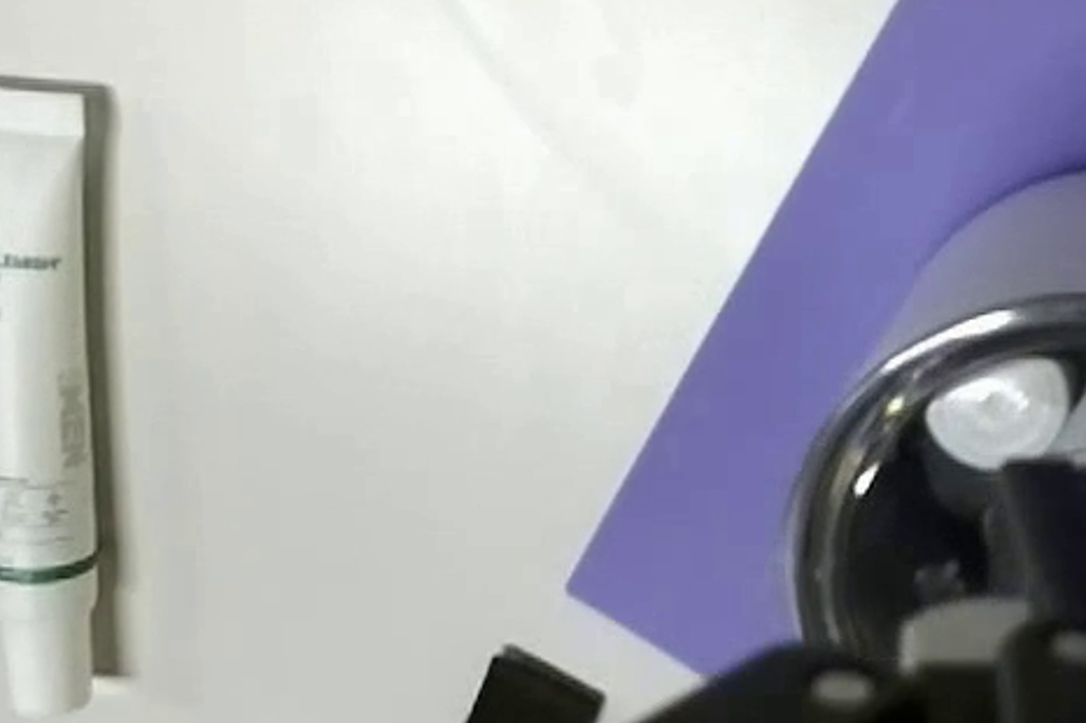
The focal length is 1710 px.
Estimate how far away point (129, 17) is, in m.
0.36
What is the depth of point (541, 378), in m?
0.36
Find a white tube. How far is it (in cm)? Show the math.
Position in the image: (12, 129)
Opposite edges: (14, 90), (34, 715)
Size in the image = sqrt((34 - 14)^2 + (715 - 90)^2) = 625 px
Physical size ≈ 14.3 cm
Depth = focal length * physical size / size in the image = 1710 * 14.3 / 625 = 39.1 cm
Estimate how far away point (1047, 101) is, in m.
0.32
